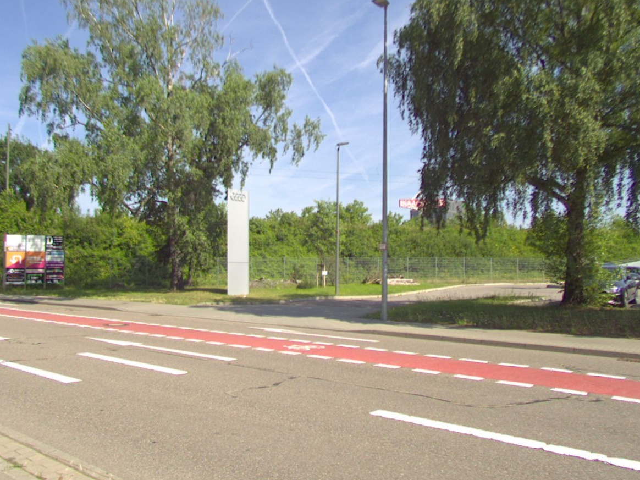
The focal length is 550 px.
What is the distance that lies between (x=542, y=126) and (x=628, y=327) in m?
5.35

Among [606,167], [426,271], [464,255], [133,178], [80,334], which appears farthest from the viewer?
[464,255]

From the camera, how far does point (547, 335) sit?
14283 mm

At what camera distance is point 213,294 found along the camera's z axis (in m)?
29.7

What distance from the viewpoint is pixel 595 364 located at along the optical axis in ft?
34.4

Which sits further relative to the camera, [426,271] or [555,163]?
[426,271]

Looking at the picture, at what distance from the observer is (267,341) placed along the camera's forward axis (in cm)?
1238

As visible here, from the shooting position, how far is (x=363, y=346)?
12.1 meters

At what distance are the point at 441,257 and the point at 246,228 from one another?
2653 centimetres

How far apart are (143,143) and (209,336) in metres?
16.4

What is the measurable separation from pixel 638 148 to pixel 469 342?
21.2 ft

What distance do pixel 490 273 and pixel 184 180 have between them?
1256 inches

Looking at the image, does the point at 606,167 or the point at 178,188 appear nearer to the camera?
the point at 606,167

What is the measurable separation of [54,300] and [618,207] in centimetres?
2692

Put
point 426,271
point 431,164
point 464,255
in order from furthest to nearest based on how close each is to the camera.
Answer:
point 464,255 > point 426,271 > point 431,164

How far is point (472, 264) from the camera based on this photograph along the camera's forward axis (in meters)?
52.6

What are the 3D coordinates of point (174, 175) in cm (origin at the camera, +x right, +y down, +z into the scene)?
(-847, -367, 3129)

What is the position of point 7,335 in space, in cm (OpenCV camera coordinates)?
(-742, 220, 1242)

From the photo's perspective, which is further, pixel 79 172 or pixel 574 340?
pixel 79 172

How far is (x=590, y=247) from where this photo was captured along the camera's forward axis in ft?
59.5

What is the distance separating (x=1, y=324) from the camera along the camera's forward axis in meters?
15.6

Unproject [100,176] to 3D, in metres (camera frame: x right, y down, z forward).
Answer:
(-10.21, -2.89, 24.81)

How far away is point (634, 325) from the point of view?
47.4 ft
